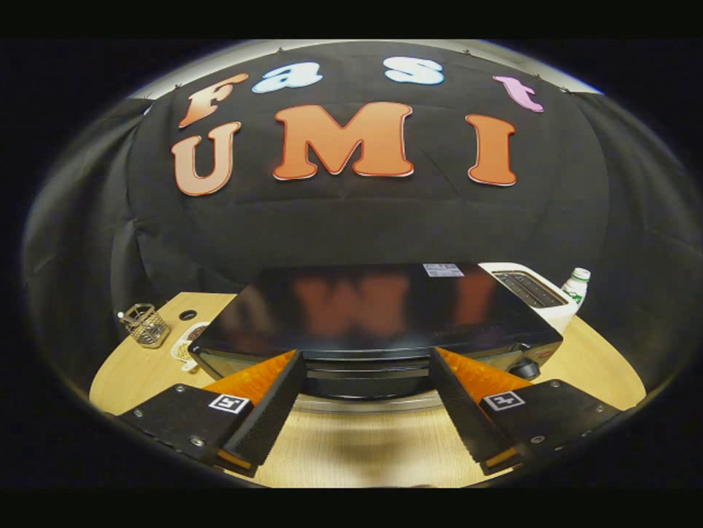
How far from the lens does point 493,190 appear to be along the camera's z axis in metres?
0.609

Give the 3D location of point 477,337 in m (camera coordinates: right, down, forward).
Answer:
(0.113, 0.075, 0.184)

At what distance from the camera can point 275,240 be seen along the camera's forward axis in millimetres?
729

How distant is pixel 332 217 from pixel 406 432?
0.620 meters

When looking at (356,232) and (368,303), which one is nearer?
(368,303)

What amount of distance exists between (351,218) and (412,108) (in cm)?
42.0

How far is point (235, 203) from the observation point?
2.222 ft

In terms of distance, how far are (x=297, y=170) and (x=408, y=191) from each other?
1.056 feet

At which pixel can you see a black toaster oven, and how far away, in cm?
[369, 308], 24.5 cm

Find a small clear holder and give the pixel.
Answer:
(146, 325)

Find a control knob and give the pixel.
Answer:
(524, 369)

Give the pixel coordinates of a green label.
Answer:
(576, 284)

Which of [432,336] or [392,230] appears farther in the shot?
[392,230]

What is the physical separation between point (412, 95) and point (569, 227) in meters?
0.765

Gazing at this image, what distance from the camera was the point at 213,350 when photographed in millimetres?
176

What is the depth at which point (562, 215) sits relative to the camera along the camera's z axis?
1.978 feet

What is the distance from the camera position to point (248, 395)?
0.288 ft

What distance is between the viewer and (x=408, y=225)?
682mm

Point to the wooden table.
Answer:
[362, 447]

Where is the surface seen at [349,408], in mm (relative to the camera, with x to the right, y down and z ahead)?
(-6, 233, 281)

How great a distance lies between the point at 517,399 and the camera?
0.062m

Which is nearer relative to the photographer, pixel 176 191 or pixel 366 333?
pixel 366 333

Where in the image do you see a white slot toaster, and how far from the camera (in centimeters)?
(531, 290), 36.1 centimeters
